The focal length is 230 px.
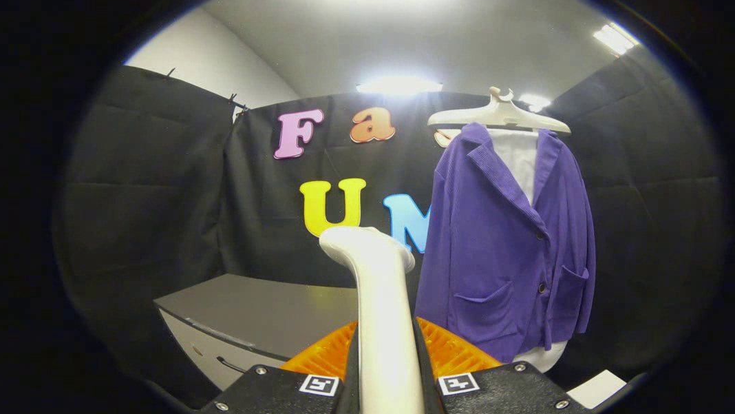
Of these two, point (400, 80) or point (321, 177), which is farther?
point (400, 80)

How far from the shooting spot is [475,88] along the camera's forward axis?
272.4 centimetres

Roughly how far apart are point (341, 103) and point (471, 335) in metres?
1.308

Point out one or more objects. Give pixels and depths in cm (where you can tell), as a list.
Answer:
- white shirt (517, 156): 41.3 cm
- purple corduroy jacket (513, 249): 38.1 cm
- grey cabinet (265, 311): 37.1 cm
- pale hanger (499, 115)
- white garment steamer (379, 311): 11.2 cm
- white sheet (599, 387)

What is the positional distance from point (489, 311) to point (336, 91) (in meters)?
3.463

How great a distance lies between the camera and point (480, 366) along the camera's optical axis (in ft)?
0.205

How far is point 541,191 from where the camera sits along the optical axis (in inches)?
14.47

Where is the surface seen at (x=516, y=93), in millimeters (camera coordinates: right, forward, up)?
(2316, 2608, 2202)

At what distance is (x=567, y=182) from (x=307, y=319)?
633 millimetres

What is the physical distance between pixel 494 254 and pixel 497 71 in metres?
3.200

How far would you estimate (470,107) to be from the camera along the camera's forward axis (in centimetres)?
111.4

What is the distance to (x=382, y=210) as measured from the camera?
1041 mm

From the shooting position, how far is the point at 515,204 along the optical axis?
370 millimetres

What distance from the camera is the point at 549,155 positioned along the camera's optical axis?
1.204 feet

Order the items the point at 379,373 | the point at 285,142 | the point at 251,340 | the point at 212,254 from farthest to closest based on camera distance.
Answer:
the point at 285,142 > the point at 212,254 > the point at 251,340 > the point at 379,373

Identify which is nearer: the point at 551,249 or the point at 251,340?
the point at 251,340

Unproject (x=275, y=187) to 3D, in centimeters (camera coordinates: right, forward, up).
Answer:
(-45.5, 105.0, 11.5)

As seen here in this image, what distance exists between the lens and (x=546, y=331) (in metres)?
0.292
